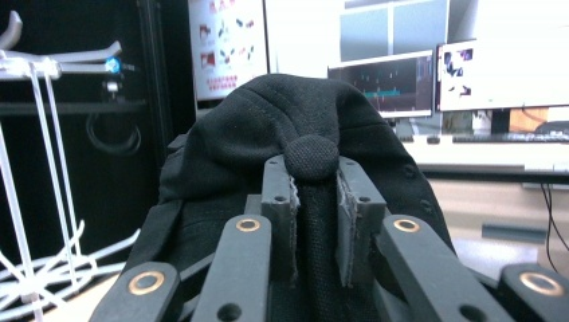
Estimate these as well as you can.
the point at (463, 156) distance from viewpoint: 109.3 centimetres
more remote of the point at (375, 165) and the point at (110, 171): the point at (110, 171)
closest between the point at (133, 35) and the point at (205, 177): the point at (205, 177)
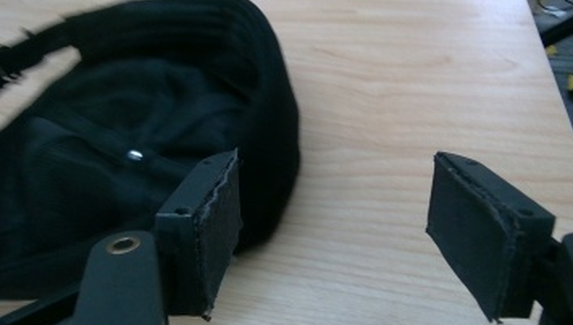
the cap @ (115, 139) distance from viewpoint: 21.2 centimetres
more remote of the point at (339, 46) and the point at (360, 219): the point at (339, 46)
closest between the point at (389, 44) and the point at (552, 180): the point at (552, 180)
